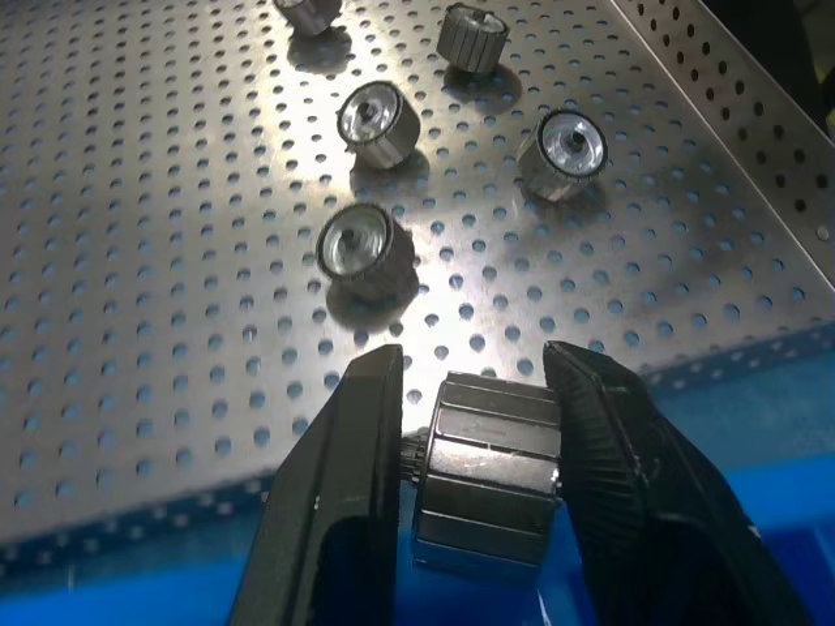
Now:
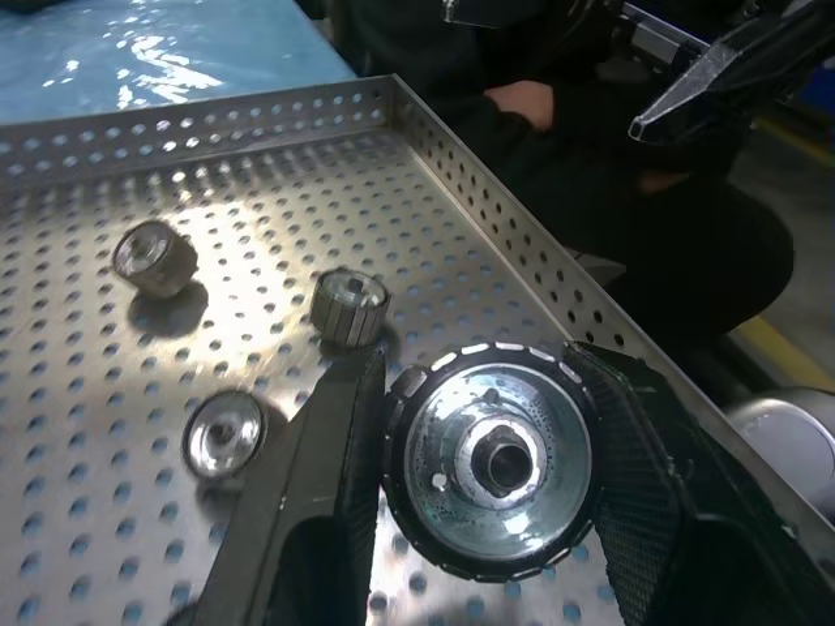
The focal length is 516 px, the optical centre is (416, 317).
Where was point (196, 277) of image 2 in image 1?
[340, 22]
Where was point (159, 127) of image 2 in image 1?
out of view
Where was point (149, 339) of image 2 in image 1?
[303, 67]
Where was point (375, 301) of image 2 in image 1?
[494, 29]
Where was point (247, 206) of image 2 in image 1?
out of view
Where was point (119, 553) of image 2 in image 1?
[289, 201]
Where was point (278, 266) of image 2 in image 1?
[409, 14]
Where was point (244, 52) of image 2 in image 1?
out of view
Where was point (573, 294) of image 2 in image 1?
[687, 30]
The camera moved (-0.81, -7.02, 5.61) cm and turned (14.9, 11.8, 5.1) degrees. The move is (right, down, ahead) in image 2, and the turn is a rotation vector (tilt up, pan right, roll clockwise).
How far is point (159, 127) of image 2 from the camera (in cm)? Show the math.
In image 1: out of view, so can't triangulate
Estimated depth ≈ 34.3 cm
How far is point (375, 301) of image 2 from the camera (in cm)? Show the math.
In image 1: (494, 29)
Lens distortion: small
Without the rotation = (494, 29) rotated by (-14.9, -11.8, -5.1) degrees = (367, 186)
Disparity in y = 186 - 301 = -115 px
Pixels from centre = 186 - 317 = -131 px
Depth = (focal length × move down - pixels from centre × move ahead) / disparity = (516 × (-7.02) - (-131) × 5.61) / (-115) = (-3622.32 - (-734.91)) / (-115) = -2887.41 / (-115) = 25.1 cm
